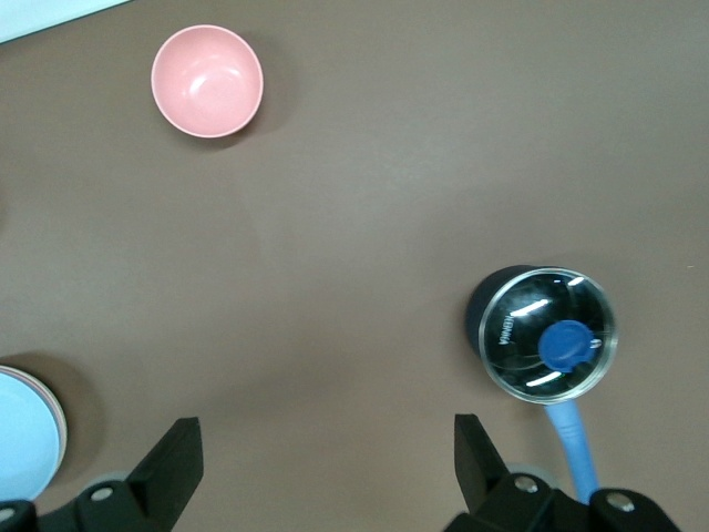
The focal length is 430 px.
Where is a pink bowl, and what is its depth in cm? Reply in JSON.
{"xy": [206, 81], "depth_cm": 56.4}
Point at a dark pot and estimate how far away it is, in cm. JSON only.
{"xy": [546, 346], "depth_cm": 48.4}
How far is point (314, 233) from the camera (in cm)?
59.5
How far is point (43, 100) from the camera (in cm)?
57.4
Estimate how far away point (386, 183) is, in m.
0.592
